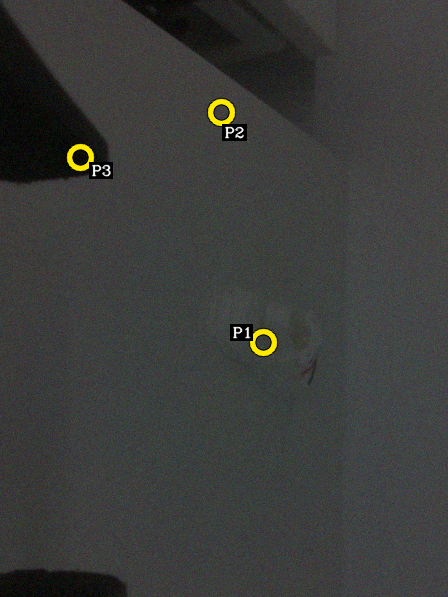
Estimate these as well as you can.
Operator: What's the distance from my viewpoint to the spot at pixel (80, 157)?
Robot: 10.9 centimeters
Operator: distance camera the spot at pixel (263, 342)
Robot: 47.1 centimeters
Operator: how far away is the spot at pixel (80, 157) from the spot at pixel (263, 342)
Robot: 36.9 centimeters
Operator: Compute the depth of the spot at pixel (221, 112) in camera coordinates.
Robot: 47.0 centimeters
